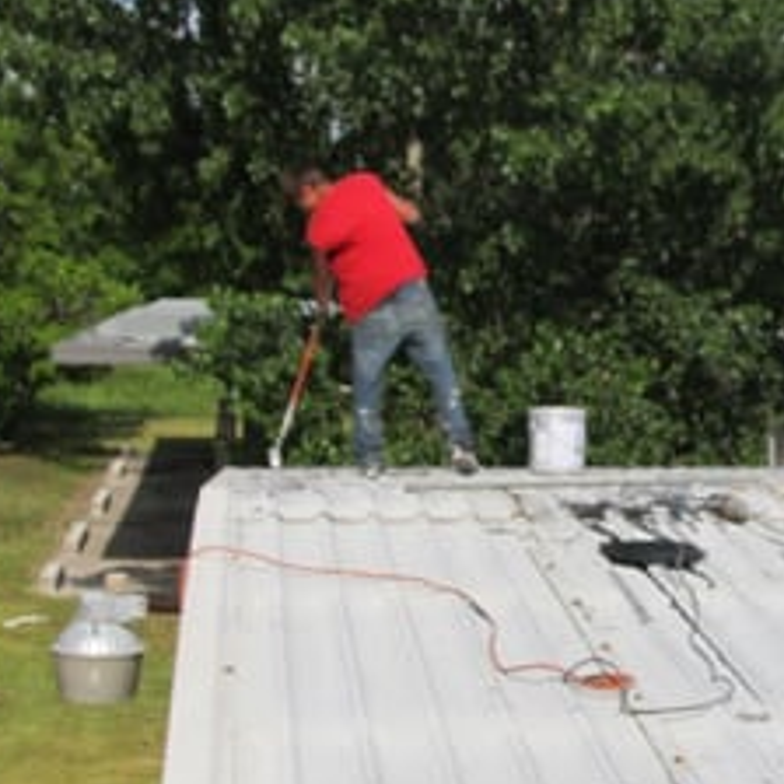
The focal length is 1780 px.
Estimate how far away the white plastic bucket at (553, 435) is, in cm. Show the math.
Endpoints: (557, 406), (557, 473)
True size: about 35.2 cm
Size in the image = 473 - 406 = 67 px
Depth = focal length * true size / size in the image = 1780 * 35.2 / 67 = 935.2 cm
